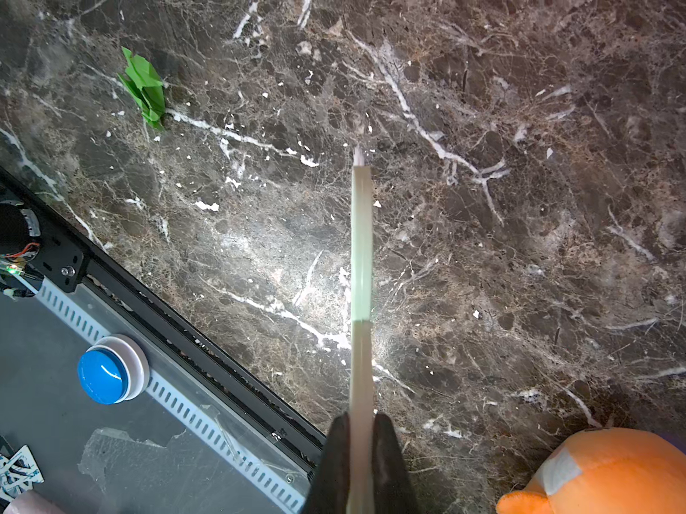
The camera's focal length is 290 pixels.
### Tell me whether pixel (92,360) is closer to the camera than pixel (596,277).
No.

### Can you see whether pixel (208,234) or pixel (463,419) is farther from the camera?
Pixel (208,234).

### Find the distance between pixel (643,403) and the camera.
~0.264m.

